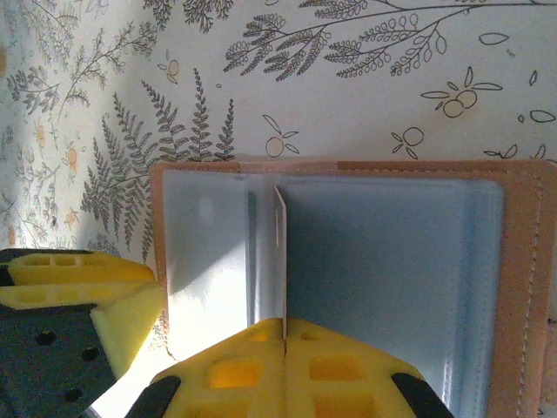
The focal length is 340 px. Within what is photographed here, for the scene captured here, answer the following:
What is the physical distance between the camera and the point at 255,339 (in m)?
0.08

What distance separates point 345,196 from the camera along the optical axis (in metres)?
0.11

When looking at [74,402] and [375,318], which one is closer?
[375,318]

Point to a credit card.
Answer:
(281, 252)

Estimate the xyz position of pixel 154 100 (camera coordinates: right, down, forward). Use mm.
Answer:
(-66, -56, 175)

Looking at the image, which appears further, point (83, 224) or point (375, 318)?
point (83, 224)

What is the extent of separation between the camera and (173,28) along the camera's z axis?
0.16 metres

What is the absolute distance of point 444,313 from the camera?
0.09 meters

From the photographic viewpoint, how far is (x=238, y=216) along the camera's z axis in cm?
13.9

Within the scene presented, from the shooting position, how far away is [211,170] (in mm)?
150

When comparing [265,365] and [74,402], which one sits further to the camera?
[74,402]

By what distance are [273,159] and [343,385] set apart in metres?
0.09

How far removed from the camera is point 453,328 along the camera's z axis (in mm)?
93

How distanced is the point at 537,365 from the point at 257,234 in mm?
95

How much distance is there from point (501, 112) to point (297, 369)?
0.08 m

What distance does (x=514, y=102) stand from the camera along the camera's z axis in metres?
0.09

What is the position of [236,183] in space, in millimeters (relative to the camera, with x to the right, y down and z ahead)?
(-18, -10, 137)

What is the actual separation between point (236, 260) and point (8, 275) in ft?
0.33
